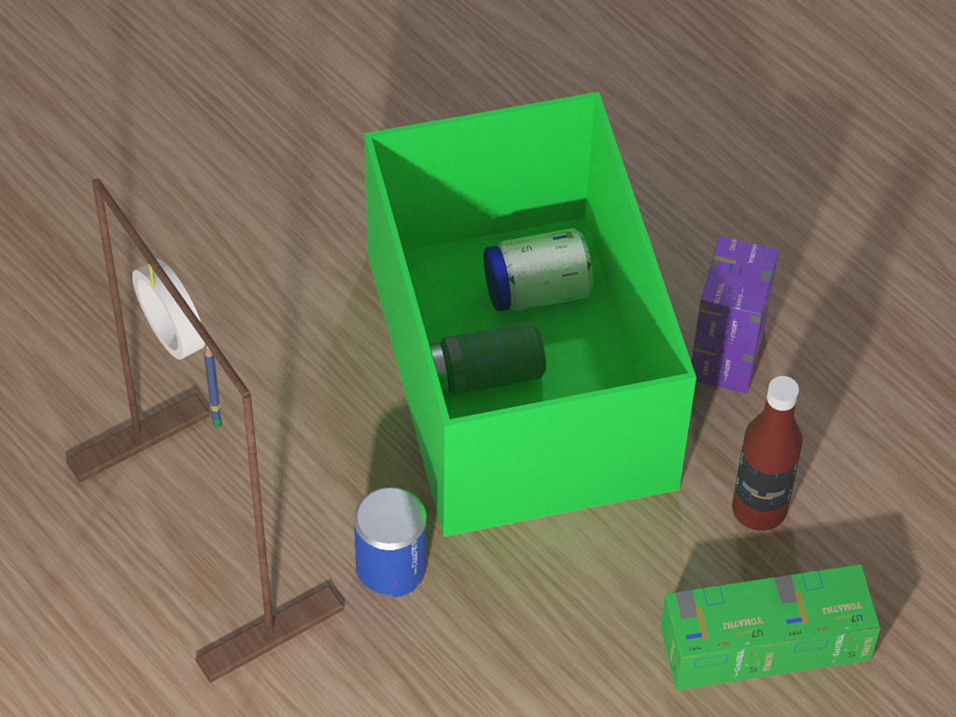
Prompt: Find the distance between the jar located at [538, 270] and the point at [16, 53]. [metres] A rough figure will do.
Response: 0.7

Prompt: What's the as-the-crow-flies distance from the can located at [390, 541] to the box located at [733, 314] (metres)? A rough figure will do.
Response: 0.4

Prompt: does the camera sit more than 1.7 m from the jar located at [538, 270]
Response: yep

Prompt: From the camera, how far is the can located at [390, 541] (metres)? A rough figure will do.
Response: 2.7

